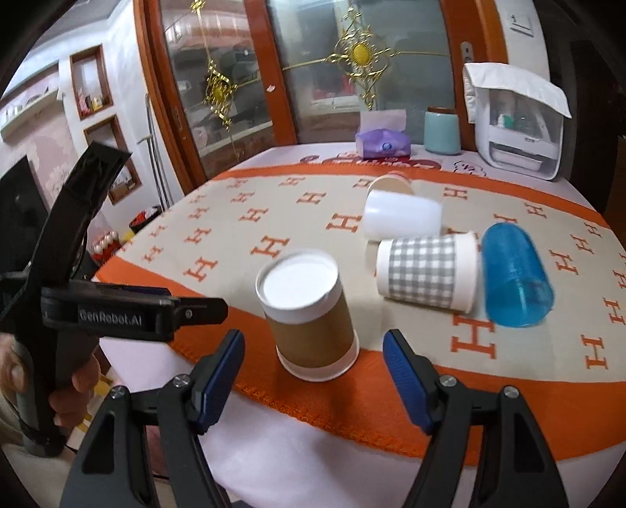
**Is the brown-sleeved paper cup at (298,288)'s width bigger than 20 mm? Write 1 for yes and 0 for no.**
1

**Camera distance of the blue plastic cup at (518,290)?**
14.1 cm

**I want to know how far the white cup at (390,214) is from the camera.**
25.2 cm

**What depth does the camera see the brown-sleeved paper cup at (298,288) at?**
14.1 cm

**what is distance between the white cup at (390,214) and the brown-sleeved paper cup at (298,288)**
16.2 cm

